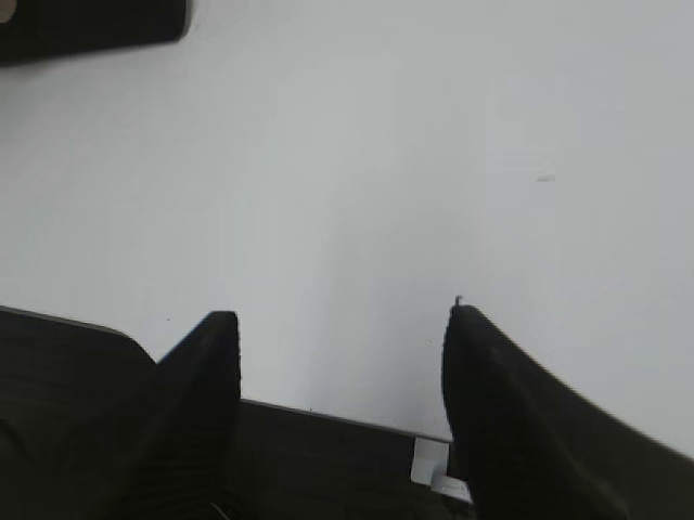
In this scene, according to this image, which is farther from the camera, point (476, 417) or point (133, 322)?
point (133, 322)

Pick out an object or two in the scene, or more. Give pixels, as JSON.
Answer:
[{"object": "dark ledge", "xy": [325, 455]}]

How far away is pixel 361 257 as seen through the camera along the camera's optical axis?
1.116 feet

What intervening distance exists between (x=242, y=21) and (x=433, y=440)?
0.329m

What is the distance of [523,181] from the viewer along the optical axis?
367 mm

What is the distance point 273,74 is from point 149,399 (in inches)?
13.64

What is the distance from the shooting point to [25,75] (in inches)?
15.09

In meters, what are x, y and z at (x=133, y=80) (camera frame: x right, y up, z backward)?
(-0.155, 0.115, -0.385)

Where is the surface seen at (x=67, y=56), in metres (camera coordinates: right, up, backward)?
(-0.205, 0.134, -0.390)

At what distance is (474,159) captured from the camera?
14.67 inches

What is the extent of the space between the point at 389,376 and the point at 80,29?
31.2 cm

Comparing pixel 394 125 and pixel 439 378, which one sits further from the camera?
pixel 394 125

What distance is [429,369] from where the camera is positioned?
314 mm

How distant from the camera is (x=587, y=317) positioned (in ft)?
1.087

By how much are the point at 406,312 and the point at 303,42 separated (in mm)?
222

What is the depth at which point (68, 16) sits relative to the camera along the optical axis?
1.182 ft

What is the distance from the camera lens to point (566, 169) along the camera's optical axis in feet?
1.223

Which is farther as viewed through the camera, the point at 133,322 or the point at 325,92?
the point at 325,92
